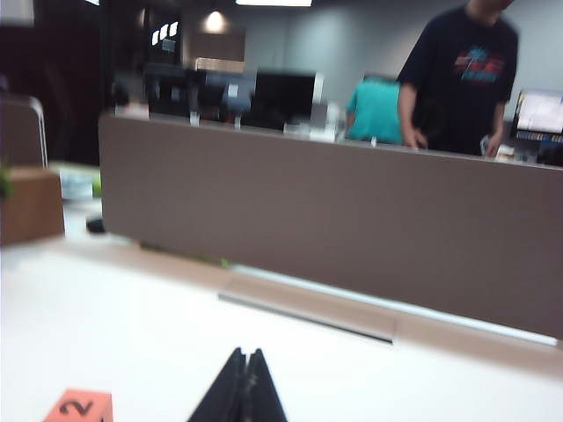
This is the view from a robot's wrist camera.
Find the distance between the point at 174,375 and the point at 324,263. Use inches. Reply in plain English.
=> roughly 15.6 in
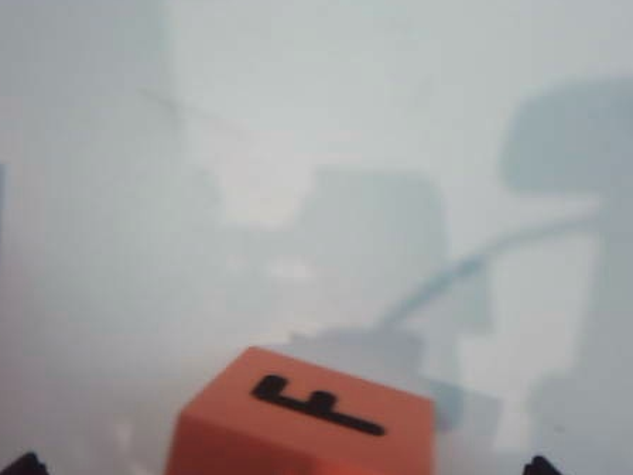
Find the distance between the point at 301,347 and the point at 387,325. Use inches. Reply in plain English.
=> roughly 0.9 in
